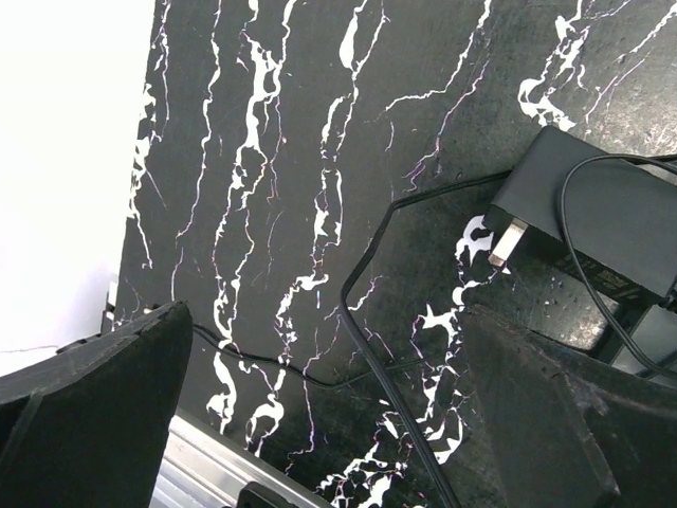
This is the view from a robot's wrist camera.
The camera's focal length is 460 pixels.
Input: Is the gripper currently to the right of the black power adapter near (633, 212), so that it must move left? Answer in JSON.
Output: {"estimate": false}
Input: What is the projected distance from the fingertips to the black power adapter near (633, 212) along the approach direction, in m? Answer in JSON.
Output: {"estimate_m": 0.043}
